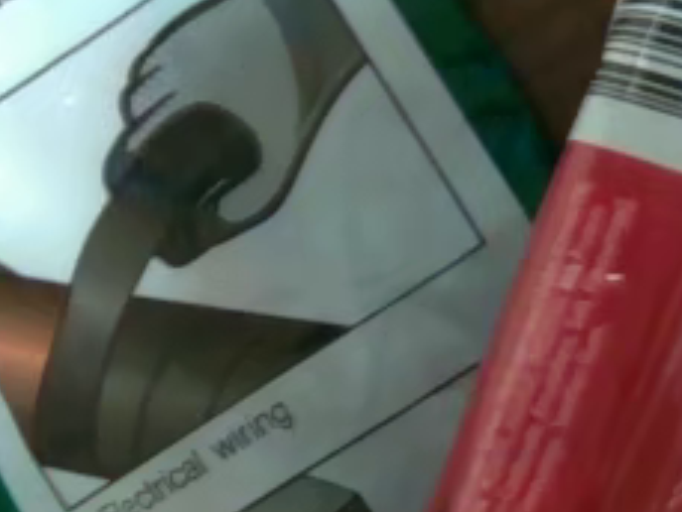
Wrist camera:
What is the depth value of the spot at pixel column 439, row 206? 90 millimetres
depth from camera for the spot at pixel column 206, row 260 95 millimetres
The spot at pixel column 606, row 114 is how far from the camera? 72 millimetres
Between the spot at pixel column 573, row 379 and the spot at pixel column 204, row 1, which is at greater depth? the spot at pixel column 204, row 1
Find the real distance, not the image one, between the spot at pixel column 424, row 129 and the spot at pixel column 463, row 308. 17 millimetres
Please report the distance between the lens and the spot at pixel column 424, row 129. 91 millimetres
